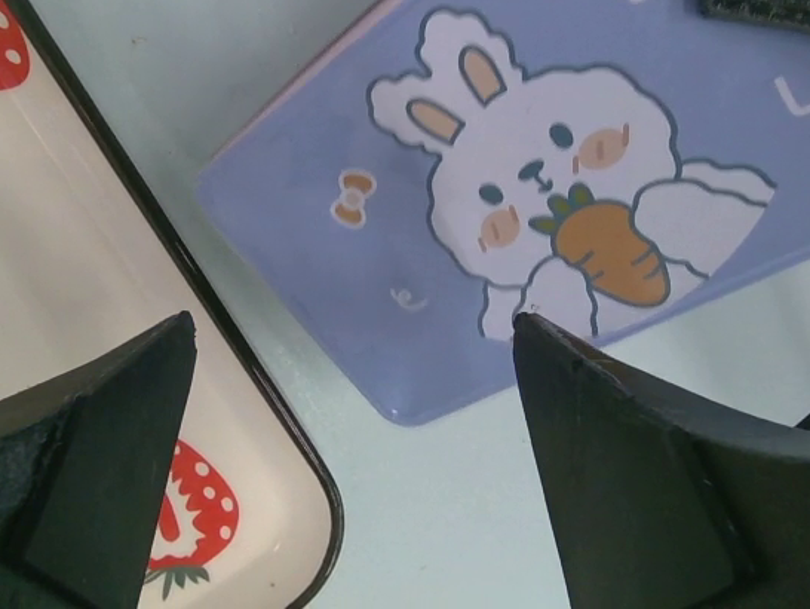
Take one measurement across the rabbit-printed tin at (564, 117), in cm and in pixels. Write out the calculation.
True size ≈ 15.0 cm
Edge pixels: (243, 256), (769, 29)
Apparent size = √((769 − 243)² + (256 − 29)²) = 573 px
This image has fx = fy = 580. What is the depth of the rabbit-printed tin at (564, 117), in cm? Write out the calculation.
Depth = focal length × true size ÷ apparent size = 580 × 15.0 ÷ 573 = 15.2 cm
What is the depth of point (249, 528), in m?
0.24
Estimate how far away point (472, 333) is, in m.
0.18
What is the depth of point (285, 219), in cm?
18.0
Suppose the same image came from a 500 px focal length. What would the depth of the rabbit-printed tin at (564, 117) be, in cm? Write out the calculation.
Depth = focal length × true size ÷ apparent size = 500 × 15.0 ÷ 573 = 13.1 cm
